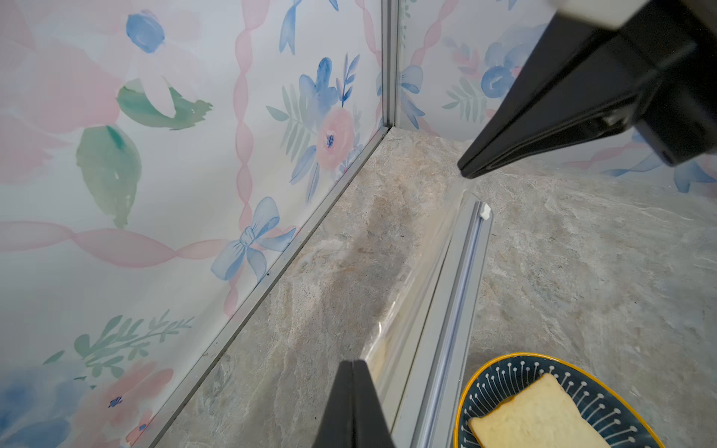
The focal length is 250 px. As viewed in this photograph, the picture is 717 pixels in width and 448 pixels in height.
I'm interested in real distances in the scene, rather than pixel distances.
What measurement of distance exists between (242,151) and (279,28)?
164 millimetres

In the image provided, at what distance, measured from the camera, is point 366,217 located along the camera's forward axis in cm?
50.2

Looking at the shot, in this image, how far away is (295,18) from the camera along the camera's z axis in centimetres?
35.9

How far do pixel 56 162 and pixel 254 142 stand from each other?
198 mm

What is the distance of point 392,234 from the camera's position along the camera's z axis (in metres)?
0.47

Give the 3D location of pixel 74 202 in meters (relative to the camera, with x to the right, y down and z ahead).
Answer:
(-0.243, -0.021, 0.218)

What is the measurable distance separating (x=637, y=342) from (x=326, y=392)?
16.47 inches

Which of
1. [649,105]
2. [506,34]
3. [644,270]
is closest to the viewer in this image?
[649,105]

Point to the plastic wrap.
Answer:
(403, 306)

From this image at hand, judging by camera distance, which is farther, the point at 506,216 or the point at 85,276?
the point at 506,216

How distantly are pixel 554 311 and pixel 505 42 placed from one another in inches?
18.67

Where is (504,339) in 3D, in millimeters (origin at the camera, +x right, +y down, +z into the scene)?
(211, 146, 350)

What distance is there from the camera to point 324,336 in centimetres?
37.5

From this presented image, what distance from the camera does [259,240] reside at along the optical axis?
43.1 centimetres

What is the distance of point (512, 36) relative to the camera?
0.48 metres

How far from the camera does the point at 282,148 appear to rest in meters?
0.41

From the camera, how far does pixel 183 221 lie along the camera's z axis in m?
0.31

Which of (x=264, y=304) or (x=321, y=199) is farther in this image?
(x=321, y=199)
